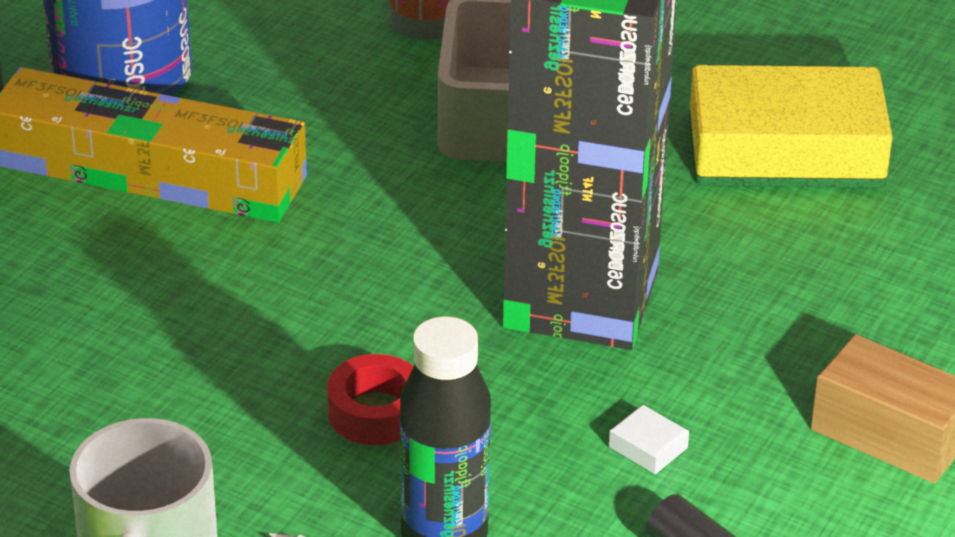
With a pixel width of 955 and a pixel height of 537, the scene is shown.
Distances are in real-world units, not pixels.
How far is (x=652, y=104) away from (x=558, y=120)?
0.05 metres

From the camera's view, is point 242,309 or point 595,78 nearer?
point 595,78

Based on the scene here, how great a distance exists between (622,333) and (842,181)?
198 millimetres

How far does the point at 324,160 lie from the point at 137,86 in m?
0.12

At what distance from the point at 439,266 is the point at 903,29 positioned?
1.236 feet

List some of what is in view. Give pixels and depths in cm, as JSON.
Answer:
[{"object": "sponge", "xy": [789, 127], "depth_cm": 155.2}, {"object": "bottle", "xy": [445, 435], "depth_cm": 127.8}]

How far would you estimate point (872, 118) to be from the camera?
156.0cm

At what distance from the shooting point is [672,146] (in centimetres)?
159.9

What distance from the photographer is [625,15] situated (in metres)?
1.32

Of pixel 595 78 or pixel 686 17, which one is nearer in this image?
pixel 595 78

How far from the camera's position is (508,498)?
1.37 metres

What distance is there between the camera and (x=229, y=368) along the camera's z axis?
144.0cm

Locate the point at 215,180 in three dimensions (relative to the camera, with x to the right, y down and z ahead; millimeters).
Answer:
(-149, -50, 1531)

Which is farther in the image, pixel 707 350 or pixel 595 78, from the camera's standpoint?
pixel 707 350

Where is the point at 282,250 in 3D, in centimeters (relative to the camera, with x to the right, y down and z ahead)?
(-11.0, -1.0, 151.8)

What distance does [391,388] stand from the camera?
4.666 feet

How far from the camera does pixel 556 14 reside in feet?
4.37

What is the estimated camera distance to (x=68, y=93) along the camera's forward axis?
156.4 centimetres
